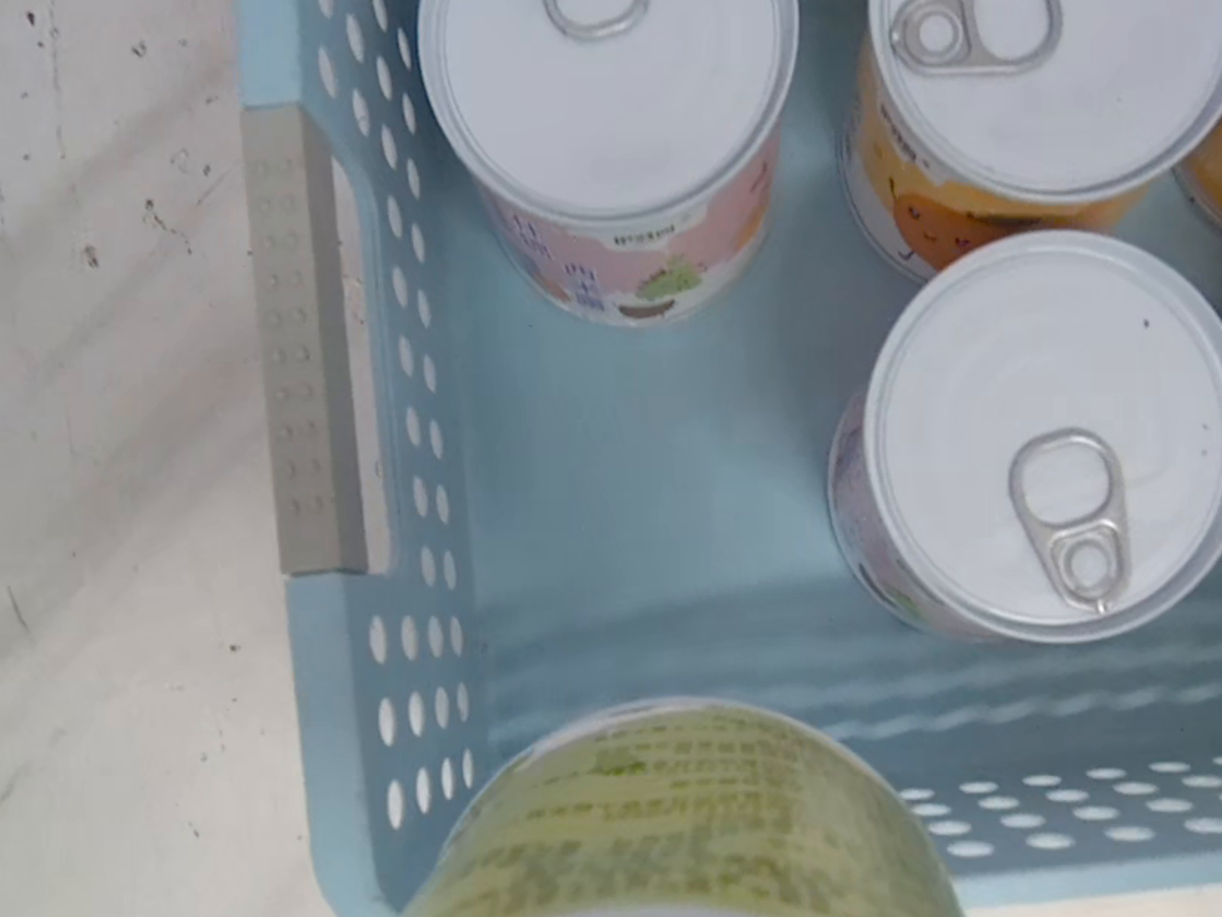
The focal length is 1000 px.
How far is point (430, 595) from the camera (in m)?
0.223
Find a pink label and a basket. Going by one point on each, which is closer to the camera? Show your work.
Pink label: pixel (645, 272), depth ~ 22.3 cm
Basket: pixel (586, 469), depth ~ 25.9 cm
Comparison: 22.3 < 25.9
Closer: pink label
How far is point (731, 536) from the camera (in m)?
0.258
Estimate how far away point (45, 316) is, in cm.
26.5
